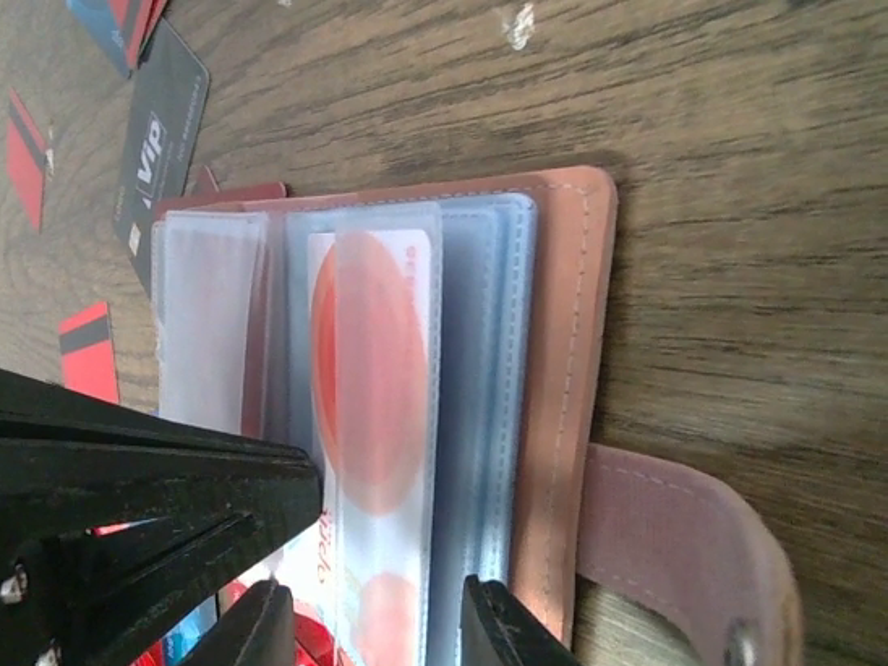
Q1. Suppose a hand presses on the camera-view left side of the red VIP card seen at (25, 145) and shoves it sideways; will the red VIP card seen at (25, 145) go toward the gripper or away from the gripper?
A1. toward the gripper

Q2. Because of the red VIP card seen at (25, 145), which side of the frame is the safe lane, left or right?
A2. right

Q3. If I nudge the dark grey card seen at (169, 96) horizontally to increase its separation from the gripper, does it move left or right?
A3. left

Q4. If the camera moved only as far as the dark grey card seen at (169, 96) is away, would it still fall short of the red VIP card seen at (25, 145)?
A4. yes

